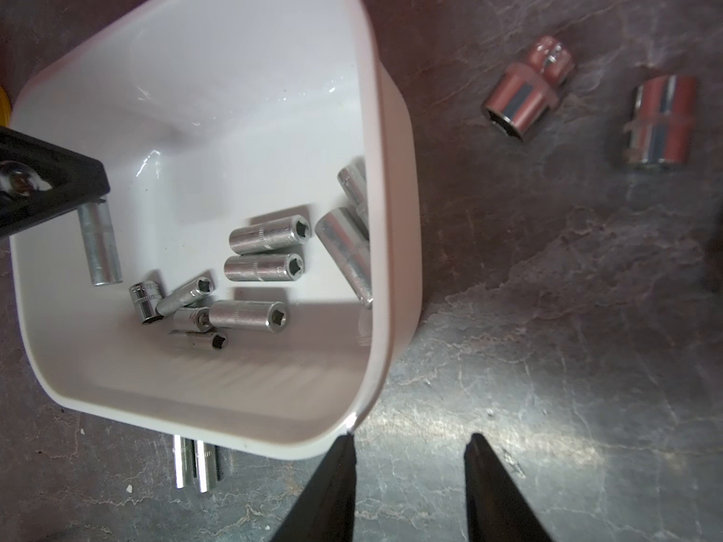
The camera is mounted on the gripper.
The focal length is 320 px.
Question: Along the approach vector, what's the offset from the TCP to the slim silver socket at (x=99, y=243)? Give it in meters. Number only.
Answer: 0.088

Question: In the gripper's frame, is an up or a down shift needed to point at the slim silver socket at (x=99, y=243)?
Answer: up

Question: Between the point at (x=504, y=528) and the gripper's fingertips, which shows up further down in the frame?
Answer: the point at (x=504, y=528)

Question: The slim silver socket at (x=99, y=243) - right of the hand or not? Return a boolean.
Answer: false

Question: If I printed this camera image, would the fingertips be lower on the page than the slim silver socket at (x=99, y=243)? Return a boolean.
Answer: true

